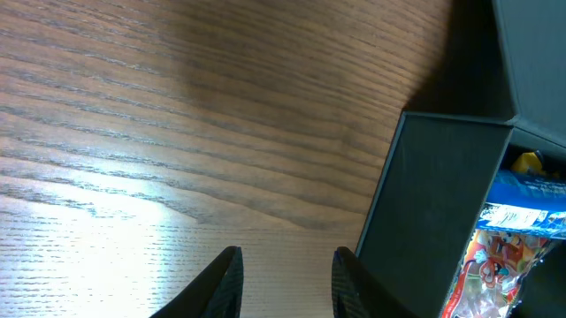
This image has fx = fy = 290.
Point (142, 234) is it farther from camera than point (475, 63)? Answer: no
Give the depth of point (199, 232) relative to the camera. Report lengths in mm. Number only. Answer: 190
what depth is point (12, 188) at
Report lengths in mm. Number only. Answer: 150
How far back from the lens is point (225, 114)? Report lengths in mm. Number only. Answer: 178
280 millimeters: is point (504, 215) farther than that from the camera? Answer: no
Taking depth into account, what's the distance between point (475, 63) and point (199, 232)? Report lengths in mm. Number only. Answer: 257
